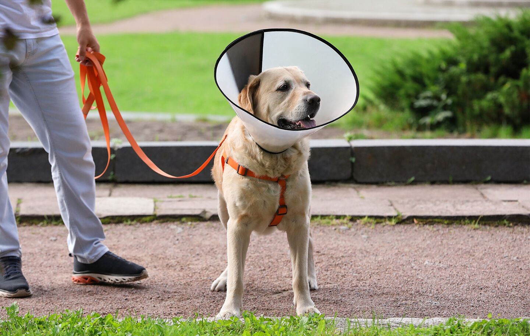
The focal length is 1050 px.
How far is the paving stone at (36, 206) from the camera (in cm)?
980.5
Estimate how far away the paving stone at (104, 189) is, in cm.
1085.2
